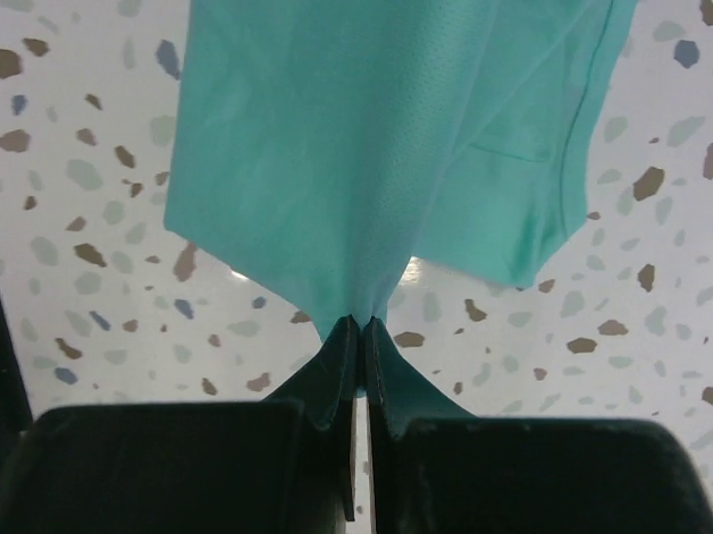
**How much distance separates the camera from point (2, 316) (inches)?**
Its depth is about 11.6 inches.

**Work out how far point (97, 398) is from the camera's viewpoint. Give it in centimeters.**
Roughly 31.8 centimeters from the viewpoint.

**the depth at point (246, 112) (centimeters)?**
Close to 24.2 centimeters.

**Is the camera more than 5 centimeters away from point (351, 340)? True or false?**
True

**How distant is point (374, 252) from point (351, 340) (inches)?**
Looks like 1.6 inches.

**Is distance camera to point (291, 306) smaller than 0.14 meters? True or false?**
False

